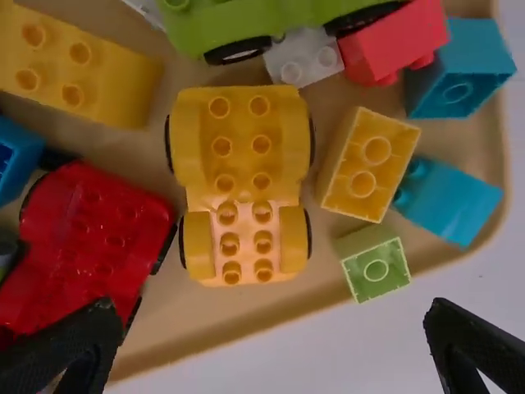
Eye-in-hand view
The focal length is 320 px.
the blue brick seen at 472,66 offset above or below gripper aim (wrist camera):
6.5 centimetres up
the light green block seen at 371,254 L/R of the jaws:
right
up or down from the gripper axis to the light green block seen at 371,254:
down
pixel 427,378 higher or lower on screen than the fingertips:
lower
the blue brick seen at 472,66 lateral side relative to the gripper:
right
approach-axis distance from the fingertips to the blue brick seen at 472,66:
6.8 centimetres
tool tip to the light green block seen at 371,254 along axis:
6.7 centimetres
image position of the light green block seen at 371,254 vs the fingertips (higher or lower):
higher
